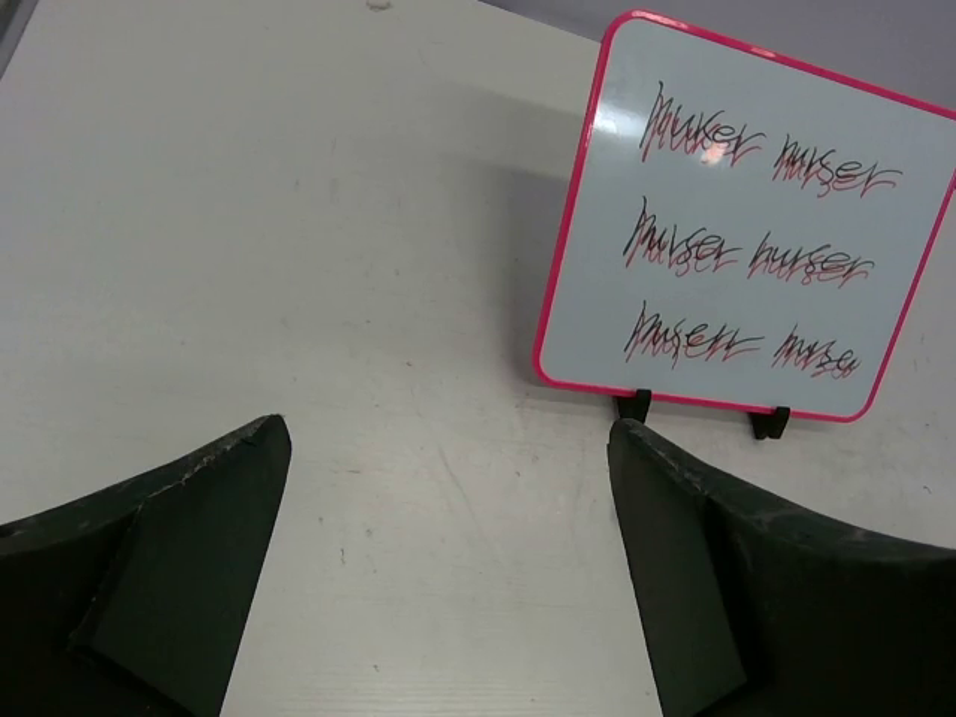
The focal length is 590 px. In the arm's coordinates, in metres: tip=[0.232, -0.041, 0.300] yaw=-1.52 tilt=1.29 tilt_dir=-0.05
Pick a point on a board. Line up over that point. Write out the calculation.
Board: at (758, 193)
Where the gripper would land: (324, 538)
Error right in the image ≈ 0.298 m
Error up in the image ≈ 0.259 m
Image right, in the arm's axes = (cos(yaw), sin(yaw)) = (cos(-1.52), sin(-1.52)) = (0.051, -0.999)
Image up, in the arm's axes = (-sin(yaw), cos(yaw)) = (0.999, 0.051)
Move = error right · image right + error up · image up = 0.298 · (0.051, -0.999) + 0.259 · (0.999, 0.051) = (0.274, -0.284) m
Goal = tip + move = (0.232, -0.041) + (0.274, -0.284) = (0.506, -0.325) m
Distance to move = √(0.274² + (-0.284)²) = 0.395 m
Lined up to begin with (within 0.02 m)? 0.395 ≥ 0.02, so no
